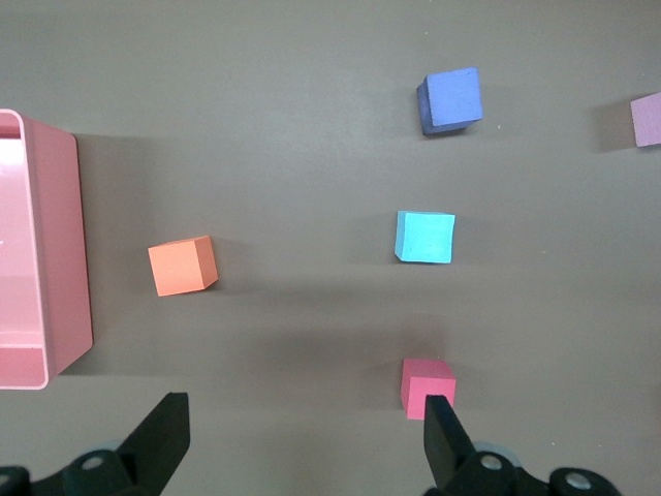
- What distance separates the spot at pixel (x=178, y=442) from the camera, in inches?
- 5.6 in, roughly.
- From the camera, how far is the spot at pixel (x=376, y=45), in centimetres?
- Roughly 50.7 cm from the viewpoint.
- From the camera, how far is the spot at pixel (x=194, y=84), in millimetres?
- About 517 mm from the camera.
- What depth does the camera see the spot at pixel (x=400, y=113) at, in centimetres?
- That's 51.8 cm.
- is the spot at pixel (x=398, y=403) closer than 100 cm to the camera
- Yes
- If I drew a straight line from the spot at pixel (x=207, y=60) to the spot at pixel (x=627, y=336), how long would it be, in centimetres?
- The distance is about 68.3 cm.
